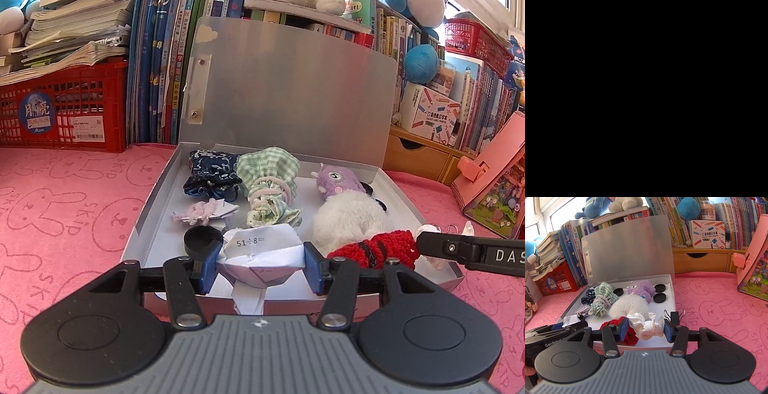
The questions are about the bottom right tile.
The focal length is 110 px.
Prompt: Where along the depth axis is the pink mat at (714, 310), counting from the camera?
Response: 222 millimeters

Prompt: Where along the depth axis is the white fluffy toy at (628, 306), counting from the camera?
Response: 229 millimeters

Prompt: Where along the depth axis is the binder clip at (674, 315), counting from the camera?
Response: 192 millimeters

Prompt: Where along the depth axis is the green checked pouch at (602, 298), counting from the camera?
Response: 275 millimeters

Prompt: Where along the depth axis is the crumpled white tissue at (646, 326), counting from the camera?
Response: 122 millimeters

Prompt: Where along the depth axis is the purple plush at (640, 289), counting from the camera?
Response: 283 millimeters

